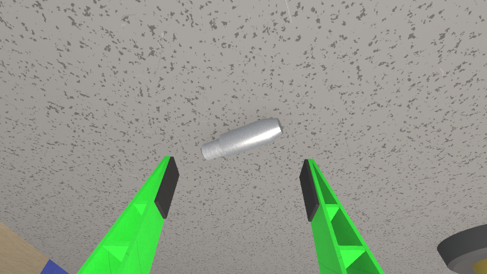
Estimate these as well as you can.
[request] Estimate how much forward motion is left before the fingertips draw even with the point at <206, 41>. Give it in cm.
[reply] Around 1.3 cm.
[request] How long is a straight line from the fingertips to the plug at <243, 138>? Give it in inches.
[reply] Around 0.8 in.
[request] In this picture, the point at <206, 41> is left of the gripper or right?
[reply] Left.
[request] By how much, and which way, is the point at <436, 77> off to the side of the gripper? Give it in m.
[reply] Right 0.090 m.
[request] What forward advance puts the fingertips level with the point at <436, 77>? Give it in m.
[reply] Around 0.013 m.
